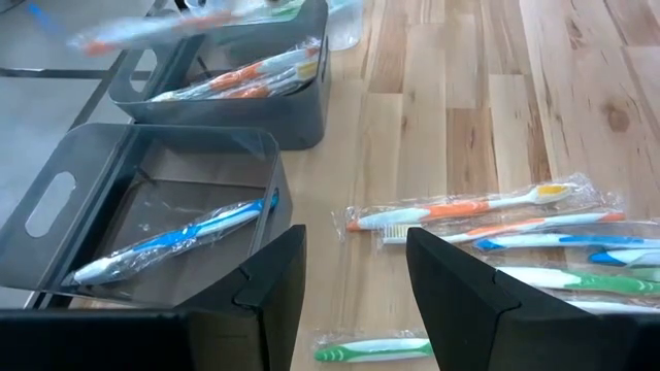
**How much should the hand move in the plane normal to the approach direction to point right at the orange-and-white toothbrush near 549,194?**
Right 16.7 cm; down 4.2 cm.

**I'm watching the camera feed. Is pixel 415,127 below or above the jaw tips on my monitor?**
Above.

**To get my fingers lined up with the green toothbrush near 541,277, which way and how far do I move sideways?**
Right 14.3 cm.

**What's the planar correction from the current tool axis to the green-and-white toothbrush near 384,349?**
Right 2.6 cm; down 13.4 cm.

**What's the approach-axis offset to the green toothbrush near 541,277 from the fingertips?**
11.0 cm.

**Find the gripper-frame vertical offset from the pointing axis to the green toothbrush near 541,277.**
Down 8.9 cm.

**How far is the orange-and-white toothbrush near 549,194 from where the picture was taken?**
27.1 cm.

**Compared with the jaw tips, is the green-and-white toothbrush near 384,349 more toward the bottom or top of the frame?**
Bottom.

